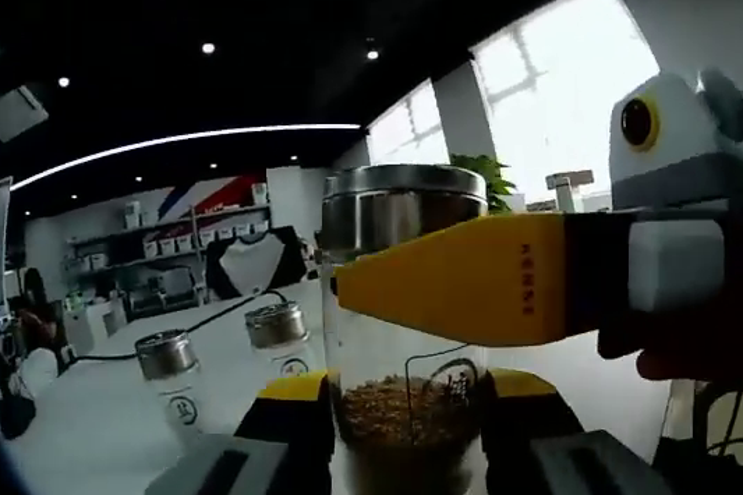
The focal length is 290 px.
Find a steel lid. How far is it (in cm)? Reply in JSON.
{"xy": [377, 177], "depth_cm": 7.4}
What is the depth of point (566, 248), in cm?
5.0
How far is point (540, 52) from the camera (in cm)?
201.0
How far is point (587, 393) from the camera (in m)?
0.145
